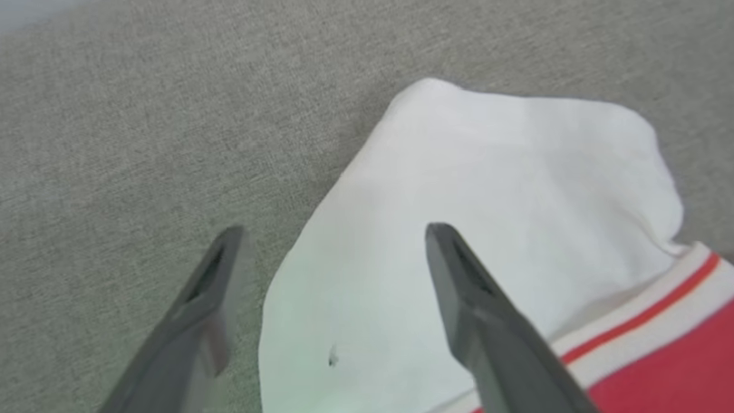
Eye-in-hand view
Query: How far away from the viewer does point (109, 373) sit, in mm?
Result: 152
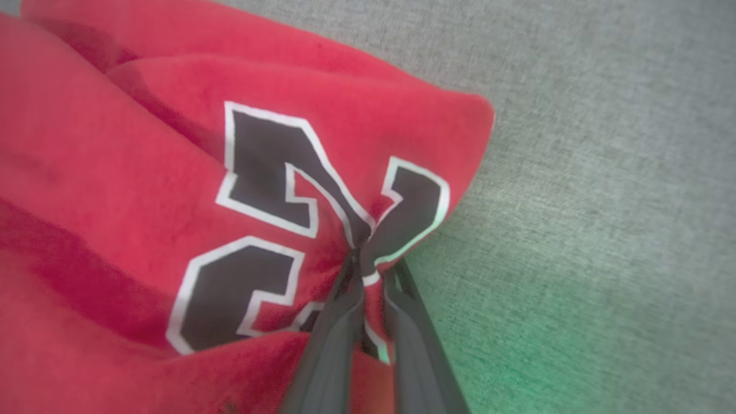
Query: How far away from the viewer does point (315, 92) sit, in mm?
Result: 86
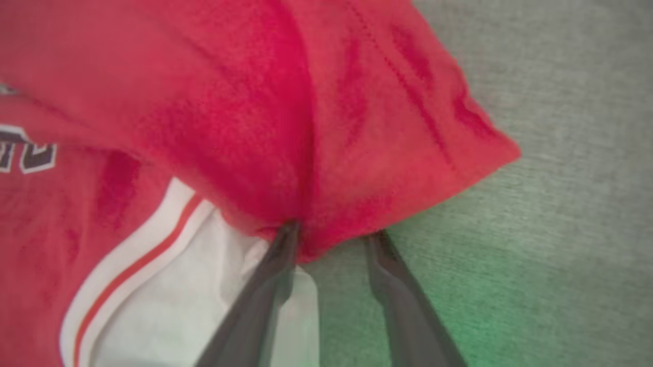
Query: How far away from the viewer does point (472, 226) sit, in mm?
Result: 83
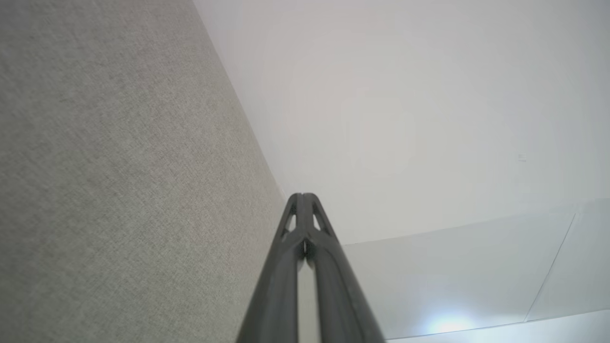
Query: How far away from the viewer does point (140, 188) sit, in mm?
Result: 169
